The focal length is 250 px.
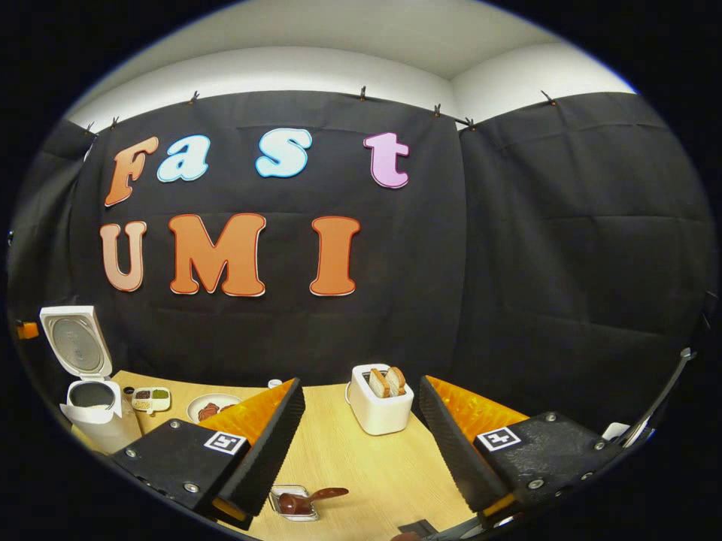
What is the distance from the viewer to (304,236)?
75.1 centimetres

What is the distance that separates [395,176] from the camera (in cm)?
79.9

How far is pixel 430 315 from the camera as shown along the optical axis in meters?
0.901

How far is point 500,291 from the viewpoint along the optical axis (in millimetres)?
748

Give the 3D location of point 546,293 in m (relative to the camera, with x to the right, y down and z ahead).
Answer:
(0.582, 0.078, 0.587)

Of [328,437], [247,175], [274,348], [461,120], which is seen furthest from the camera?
[461,120]

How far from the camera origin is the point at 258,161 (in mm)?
669

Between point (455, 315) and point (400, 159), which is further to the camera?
point (455, 315)

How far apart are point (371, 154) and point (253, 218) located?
0.478 metres

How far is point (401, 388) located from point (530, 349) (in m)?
0.469

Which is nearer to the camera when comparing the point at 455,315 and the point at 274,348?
the point at 274,348

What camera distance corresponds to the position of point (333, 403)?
0.655 metres

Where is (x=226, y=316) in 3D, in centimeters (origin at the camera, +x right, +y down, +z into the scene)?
(-45.6, 17.7, 71.4)

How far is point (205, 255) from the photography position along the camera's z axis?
66.6 cm

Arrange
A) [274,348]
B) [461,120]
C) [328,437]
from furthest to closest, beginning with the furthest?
[461,120] > [274,348] > [328,437]

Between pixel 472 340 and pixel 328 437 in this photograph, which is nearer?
pixel 328 437

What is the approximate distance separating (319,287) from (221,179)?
1.765 feet

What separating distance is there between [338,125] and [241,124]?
0.359 meters

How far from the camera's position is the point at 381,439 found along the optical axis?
0.474 metres

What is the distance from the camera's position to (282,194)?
2.329ft

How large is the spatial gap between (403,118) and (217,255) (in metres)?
0.914

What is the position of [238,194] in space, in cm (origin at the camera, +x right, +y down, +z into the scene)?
(-39.3, -27.9, 67.1)

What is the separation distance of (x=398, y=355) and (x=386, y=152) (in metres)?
0.886
